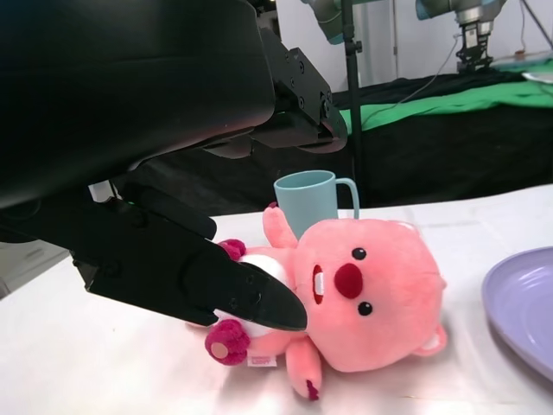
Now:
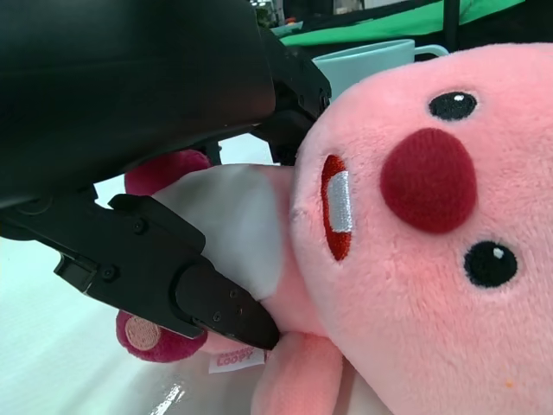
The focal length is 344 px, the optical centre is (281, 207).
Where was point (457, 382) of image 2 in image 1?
[354, 353]
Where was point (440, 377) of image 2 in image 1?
[349, 352]
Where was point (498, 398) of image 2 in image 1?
[365, 355]
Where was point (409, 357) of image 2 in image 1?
[340, 348]
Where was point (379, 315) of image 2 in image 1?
[330, 335]
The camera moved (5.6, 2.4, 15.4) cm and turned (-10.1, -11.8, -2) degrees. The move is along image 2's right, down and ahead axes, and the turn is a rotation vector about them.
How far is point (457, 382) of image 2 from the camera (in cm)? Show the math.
Match in image 1: (354, 353)
Lens distortion: small
With the camera's turn undone = (354, 353) rotated by (10.1, 11.8, 2) degrees = (422, 296)
Parallax in y = 296 - 382 = -86 px
Pixels from centre = 296 - 207 = 89 px
Depth = (focal length * move down - pixels from centre * move ahead) / parallax = (344 * 2.4 - 89 * 15.4) / (-86) = (825.6 - 1370.6) / (-86) = -545 / (-86) = 6.3 cm
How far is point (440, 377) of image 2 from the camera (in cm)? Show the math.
Match in image 1: (349, 352)
Lens distortion: small
With the camera's turn undone = (349, 352) rotated by (10.1, 11.8, 2) degrees = (416, 295)
Parallax in y = 295 - 377 = -82 px
Pixels from centre = 295 - 207 = 88 px
Depth = (focal length * move down - pixels from centre * move ahead) / parallax = (344 * 2.4 - 88 * 15.4) / (-82) = (825.6 - 1355.2) / (-82) = -529.6 / (-82) = 6.5 cm
